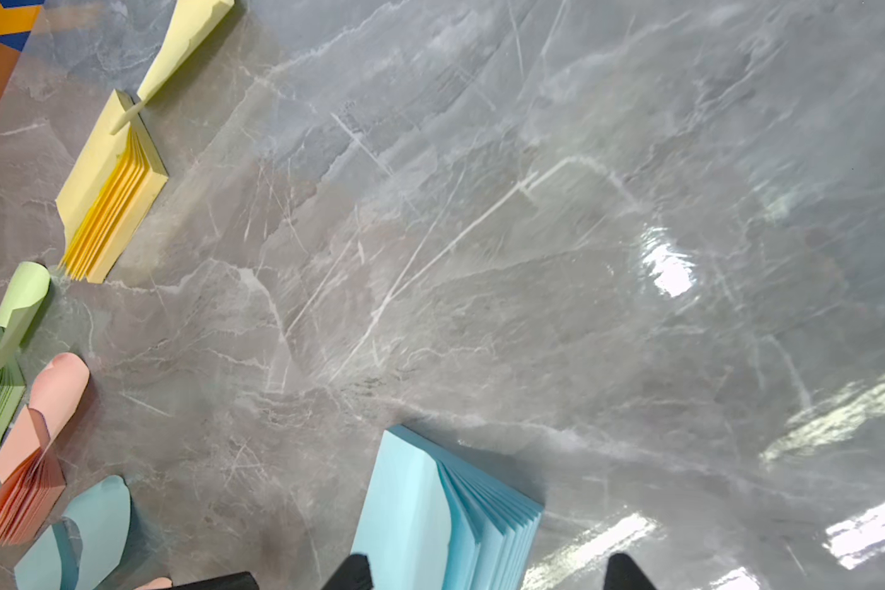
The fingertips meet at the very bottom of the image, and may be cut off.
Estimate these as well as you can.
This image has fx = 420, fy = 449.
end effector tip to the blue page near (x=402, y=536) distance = 0.105m.
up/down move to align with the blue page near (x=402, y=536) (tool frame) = Down by 0.070m.
